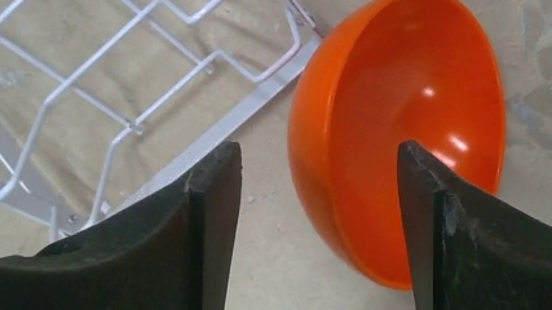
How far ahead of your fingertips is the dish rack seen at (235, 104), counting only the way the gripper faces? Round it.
7 cm
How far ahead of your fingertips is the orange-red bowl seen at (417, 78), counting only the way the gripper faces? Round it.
6 cm
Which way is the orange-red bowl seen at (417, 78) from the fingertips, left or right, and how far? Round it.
right: 4 cm
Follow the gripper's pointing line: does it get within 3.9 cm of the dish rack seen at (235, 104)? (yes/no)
no
